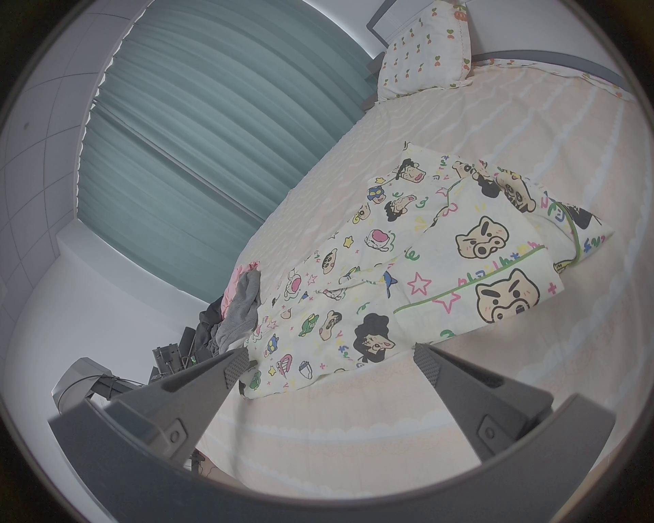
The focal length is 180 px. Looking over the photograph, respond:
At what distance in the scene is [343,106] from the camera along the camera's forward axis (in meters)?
1.122

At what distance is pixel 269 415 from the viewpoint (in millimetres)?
245

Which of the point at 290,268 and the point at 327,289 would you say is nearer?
the point at 327,289

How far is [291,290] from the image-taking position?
38.8cm

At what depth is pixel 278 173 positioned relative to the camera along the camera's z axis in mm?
1387

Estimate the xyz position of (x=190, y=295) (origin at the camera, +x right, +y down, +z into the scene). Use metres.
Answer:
(-1.966, 0.478, 2.123)

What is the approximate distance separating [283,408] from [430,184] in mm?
426

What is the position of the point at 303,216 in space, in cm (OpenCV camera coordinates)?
(-9.1, -17.6, 66.4)

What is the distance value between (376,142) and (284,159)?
42.03 inches

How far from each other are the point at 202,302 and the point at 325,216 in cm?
259.4

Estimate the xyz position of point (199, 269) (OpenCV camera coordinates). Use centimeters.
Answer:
(-158.3, 9.6, 189.1)

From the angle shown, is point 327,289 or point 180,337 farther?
point 180,337

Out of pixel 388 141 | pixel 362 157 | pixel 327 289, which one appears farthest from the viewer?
pixel 362 157

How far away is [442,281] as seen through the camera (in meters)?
0.141

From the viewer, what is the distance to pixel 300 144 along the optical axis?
1.261 meters

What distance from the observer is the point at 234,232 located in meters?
1.666

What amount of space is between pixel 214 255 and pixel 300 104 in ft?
5.674

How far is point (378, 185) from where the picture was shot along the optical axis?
35.1 cm

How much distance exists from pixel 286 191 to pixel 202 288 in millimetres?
1763

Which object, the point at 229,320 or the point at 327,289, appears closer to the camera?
the point at 327,289

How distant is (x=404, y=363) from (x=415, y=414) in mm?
51

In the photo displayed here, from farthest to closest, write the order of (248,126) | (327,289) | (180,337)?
(180,337) > (248,126) > (327,289)

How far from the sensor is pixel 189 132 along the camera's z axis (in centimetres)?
100.9
